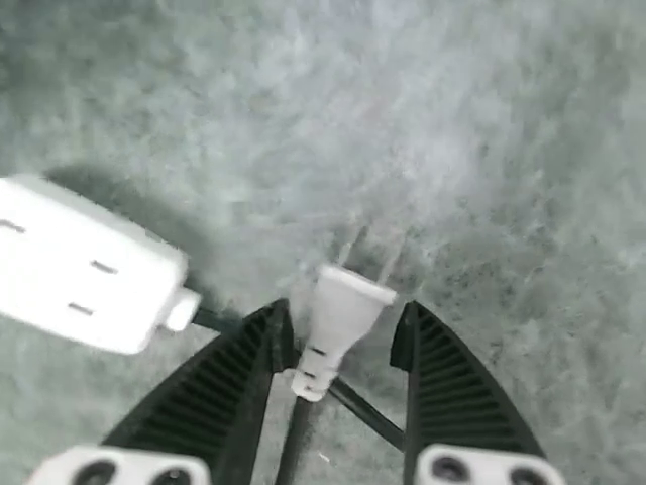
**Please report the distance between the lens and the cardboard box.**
There isn't a cardboard box in this view.

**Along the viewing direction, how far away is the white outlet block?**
Approx. 114 millimeters.

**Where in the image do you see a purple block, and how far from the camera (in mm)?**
I can't spot any purple block.

